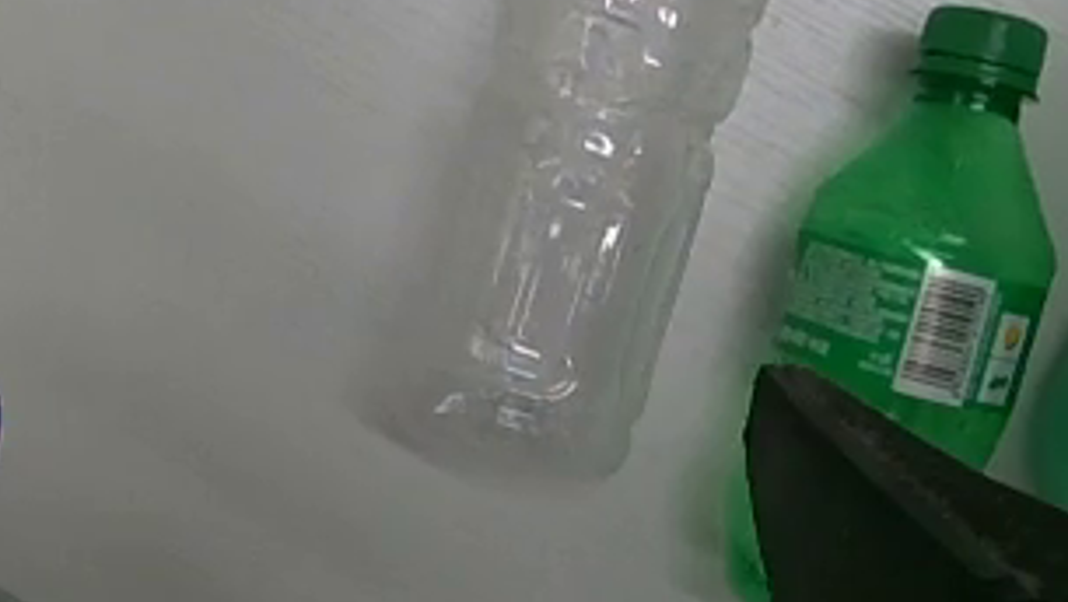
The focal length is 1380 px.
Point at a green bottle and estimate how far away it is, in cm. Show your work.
Pixel: (922, 243)
Edge pixels: (820, 187), (1051, 257)
Apparent size = √((1051 - 820)² + (257 - 187)²) = 241 px
True size ≈ 5.7 cm
Distance from the camera = focal length × true size / apparent size = 1380 × 5.7 / 241 = 32.6 cm
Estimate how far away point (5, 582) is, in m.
0.403
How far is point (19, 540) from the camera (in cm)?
40.1
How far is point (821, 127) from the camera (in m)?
0.378
